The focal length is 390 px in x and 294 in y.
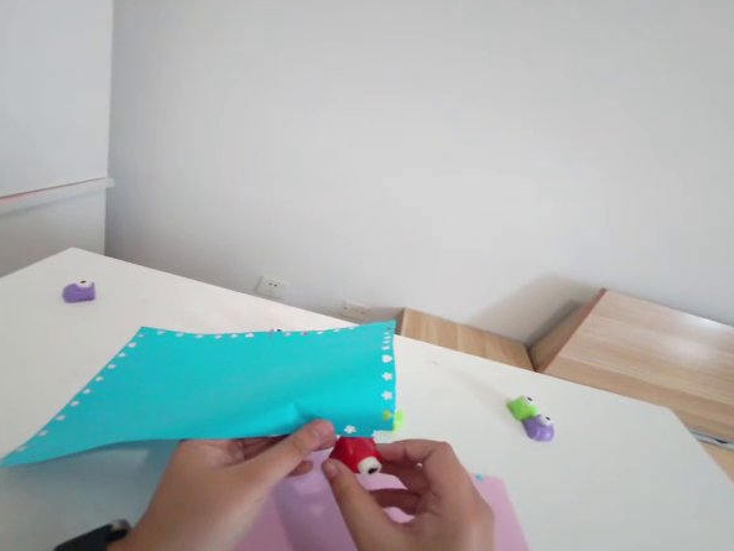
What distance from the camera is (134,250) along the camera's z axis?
108.3cm

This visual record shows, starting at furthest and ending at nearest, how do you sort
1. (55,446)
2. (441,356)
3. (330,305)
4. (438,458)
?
(330,305) > (441,356) > (55,446) > (438,458)

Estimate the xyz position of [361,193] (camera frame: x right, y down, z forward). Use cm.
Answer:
(-1.8, -30.2, 107.8)

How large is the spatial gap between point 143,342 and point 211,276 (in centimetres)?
78.3

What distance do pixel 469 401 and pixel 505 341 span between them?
76.3cm

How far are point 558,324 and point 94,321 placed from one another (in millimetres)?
1151

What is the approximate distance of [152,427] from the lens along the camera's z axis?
0.276 m

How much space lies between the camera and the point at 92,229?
3.156ft

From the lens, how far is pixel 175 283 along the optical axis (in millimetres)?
546

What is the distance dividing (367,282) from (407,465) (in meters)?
0.935

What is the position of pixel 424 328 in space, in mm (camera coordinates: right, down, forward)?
(168, 205, 1145)

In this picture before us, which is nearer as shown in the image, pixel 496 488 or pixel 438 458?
pixel 438 458

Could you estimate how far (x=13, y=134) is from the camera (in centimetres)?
159.2

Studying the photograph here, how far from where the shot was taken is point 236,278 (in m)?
1.192

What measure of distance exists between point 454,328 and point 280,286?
0.566 m

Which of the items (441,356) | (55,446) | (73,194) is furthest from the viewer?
(73,194)

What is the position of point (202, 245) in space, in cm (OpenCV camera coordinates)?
(-48.7, -11.7, 111.9)

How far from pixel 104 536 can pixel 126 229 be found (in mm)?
1050

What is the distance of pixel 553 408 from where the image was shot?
0.551 meters

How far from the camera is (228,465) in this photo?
0.767 ft

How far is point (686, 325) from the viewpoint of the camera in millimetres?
1027

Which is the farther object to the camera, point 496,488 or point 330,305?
point 330,305
